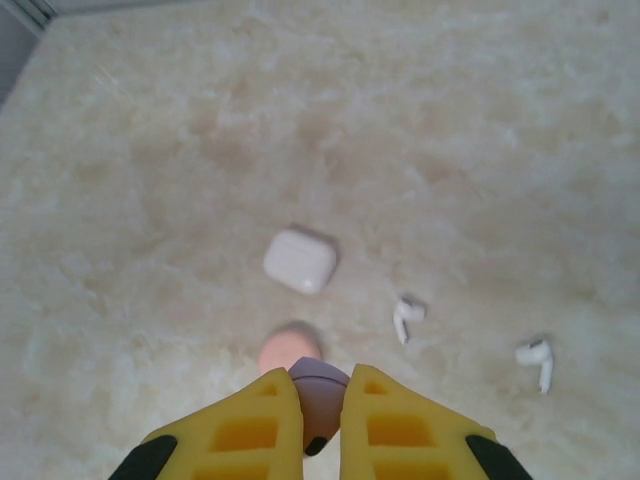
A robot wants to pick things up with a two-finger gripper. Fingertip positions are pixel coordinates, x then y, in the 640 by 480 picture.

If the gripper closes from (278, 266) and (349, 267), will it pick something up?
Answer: No

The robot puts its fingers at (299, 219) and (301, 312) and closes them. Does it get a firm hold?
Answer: Yes

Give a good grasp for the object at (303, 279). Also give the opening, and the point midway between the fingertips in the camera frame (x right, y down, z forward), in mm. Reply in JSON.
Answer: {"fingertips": [[282, 298], [320, 230]], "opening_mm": 66, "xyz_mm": [-15, 17, 333]}

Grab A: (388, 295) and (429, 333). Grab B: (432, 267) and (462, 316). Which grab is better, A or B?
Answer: A

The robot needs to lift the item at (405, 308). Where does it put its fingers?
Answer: [[387, 299], [426, 333]]

